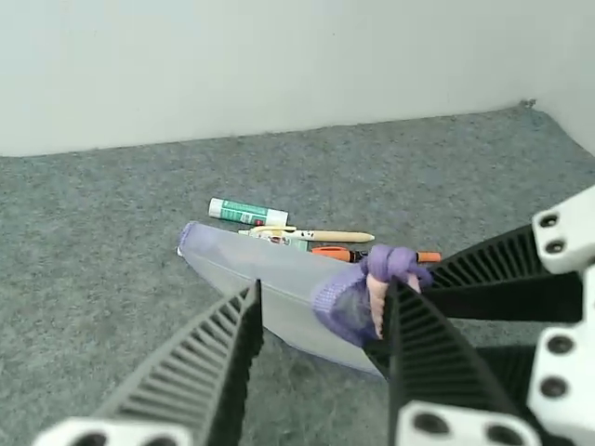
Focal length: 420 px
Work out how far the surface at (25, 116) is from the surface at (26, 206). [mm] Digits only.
96
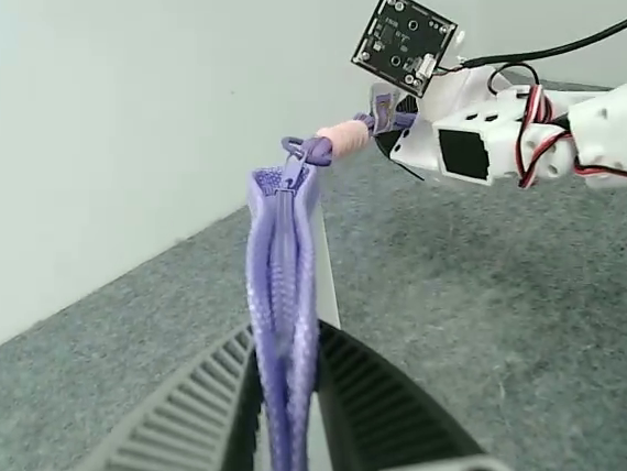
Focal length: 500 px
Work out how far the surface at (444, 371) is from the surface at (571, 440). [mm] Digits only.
75
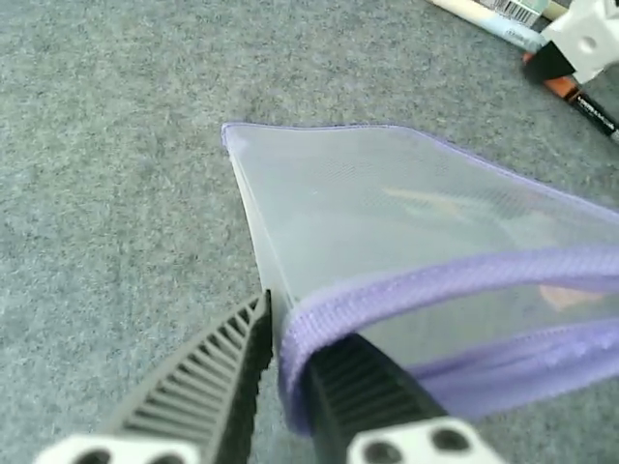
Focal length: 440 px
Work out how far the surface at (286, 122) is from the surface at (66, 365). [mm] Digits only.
172
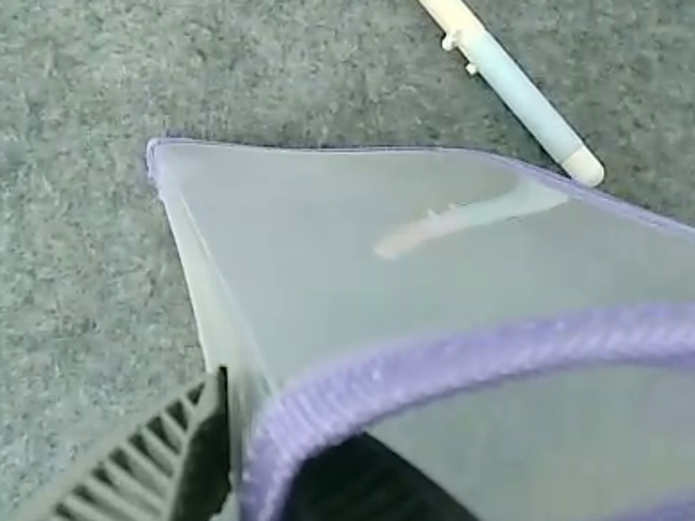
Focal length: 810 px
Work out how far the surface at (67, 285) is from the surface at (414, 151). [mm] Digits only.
118
